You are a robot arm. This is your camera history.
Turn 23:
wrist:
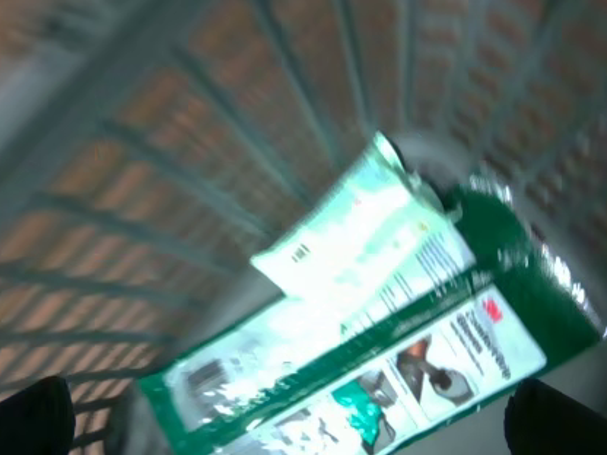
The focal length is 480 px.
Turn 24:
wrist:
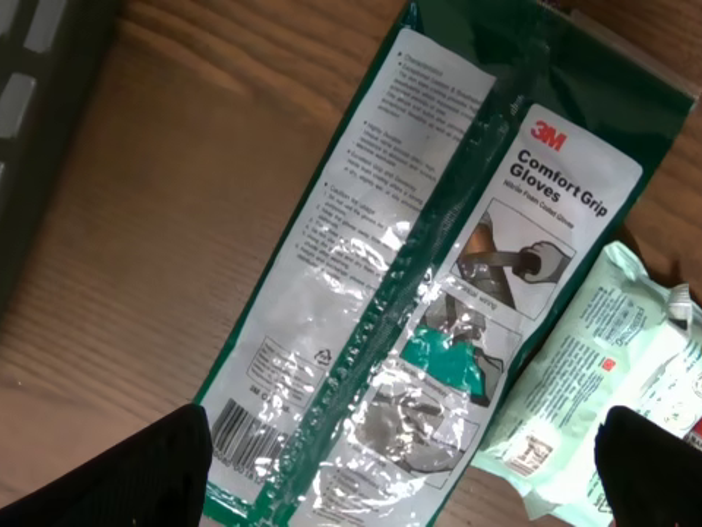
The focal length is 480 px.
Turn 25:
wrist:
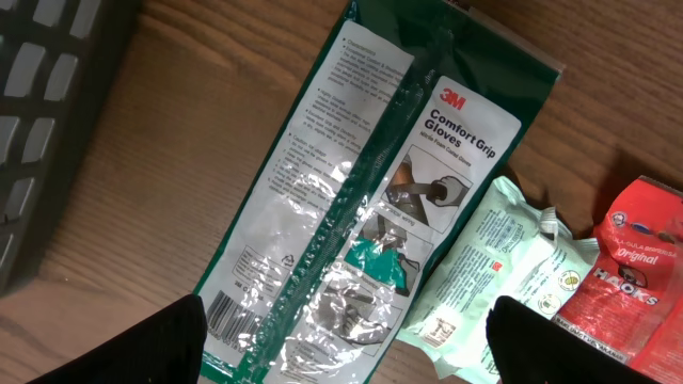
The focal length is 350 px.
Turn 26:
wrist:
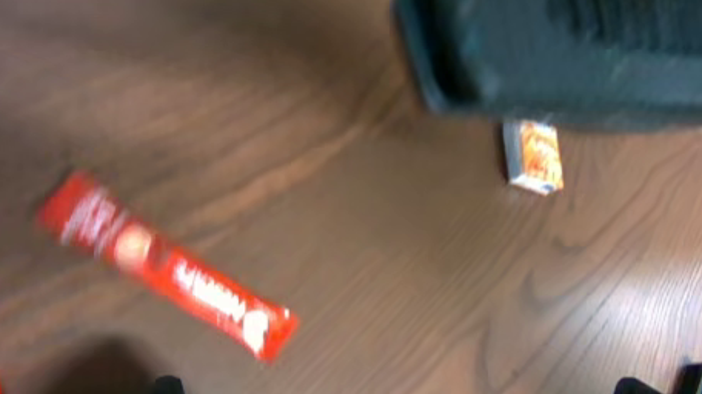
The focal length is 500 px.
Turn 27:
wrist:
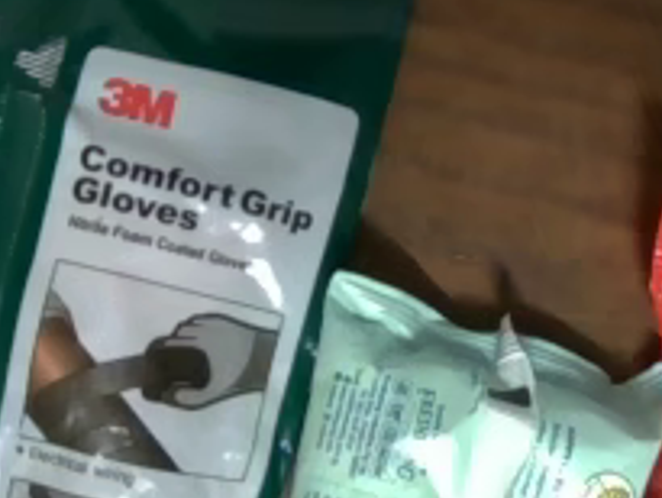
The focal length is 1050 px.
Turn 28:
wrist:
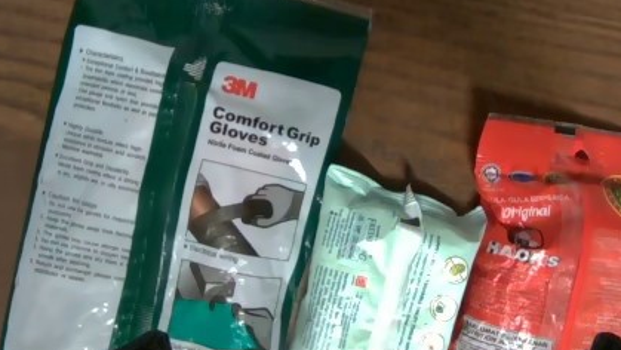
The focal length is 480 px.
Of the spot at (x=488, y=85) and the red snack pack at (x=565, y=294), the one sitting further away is the spot at (x=488, y=85).
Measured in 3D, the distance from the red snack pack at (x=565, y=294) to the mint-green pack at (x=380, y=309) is 86 mm.
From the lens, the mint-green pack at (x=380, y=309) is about 223 mm away.
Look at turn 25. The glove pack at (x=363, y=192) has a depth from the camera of 219 mm.
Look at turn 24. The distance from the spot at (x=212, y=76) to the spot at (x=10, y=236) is 120 mm.
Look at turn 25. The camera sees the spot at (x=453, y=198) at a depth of 219 mm.
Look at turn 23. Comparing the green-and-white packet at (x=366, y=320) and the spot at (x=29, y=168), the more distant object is the green-and-white packet at (x=366, y=320).
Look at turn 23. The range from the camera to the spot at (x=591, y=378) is 304 mm.
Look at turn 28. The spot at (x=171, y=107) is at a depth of 234 mm.
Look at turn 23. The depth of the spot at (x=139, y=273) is 244 mm.
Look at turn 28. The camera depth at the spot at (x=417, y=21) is 245 mm.
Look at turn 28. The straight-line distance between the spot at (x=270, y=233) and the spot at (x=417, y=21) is 130 mm.
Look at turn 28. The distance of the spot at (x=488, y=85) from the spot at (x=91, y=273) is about 216 mm.
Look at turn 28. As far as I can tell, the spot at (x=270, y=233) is 231 mm from the camera.
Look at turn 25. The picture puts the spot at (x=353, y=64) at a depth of 216 mm.
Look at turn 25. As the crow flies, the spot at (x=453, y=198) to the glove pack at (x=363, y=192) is 57 mm.
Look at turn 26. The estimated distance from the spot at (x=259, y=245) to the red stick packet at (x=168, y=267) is 59 mm.
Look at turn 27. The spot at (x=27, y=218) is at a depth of 230 mm.
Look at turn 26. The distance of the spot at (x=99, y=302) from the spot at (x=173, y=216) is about 66 mm.
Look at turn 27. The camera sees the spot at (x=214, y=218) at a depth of 233 mm.
